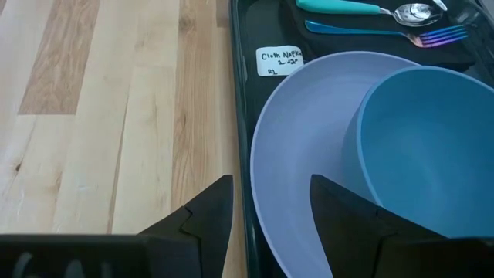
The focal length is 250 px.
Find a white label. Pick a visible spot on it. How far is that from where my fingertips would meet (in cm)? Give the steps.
Where the fingertips would meet: pixel (272, 183), depth ≈ 10.9 cm
White label: pixel (280, 59), depth ≈ 26.8 cm
Forward = object depth − fingertip depth = 26.8 − 10.9 = 15.9 cm
Right of the fingertips ≈ 2.4 cm
Down from the fingertips ≈ -10.5 cm
Total distance = √(forward² + right² + down²) = √(15.9² + 2.4² + (-10.5)²) = 19.2 cm
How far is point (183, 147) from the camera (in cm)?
22.2
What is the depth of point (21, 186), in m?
0.192
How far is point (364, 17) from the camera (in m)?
0.317
